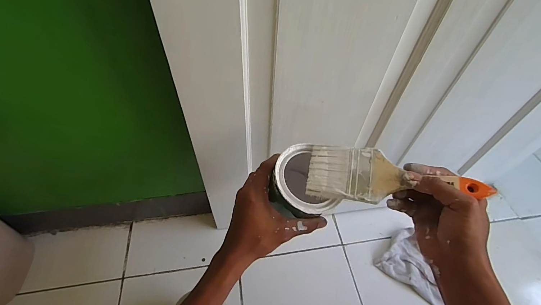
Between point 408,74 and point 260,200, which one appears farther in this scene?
point 408,74

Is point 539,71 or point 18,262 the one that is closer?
point 539,71

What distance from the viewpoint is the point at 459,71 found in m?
0.449

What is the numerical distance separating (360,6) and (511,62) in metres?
0.312

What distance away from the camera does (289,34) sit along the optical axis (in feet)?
1.146

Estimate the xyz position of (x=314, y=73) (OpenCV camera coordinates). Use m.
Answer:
(0.067, -0.119, 0.402)

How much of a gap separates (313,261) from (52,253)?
72.8cm

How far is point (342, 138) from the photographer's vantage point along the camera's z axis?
535 millimetres

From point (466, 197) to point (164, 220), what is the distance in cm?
74.9

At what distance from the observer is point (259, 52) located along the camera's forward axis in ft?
1.218

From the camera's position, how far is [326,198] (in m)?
0.344

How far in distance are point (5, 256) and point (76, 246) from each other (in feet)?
0.482

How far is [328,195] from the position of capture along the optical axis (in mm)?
340

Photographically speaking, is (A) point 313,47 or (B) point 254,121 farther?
(B) point 254,121

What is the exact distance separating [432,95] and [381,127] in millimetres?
102

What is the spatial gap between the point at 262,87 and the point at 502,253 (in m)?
0.881

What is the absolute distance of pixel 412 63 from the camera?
16.70 inches

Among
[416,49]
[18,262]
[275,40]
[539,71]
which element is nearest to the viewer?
[275,40]

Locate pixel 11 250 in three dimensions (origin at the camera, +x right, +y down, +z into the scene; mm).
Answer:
(-631, 237, 648)

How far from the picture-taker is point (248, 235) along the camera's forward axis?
34.3 centimetres

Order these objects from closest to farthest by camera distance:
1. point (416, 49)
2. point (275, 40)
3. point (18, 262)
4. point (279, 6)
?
point (279, 6) < point (275, 40) < point (416, 49) < point (18, 262)

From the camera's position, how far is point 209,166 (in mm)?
541

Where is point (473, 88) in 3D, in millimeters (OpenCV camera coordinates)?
(367, -116, 480)
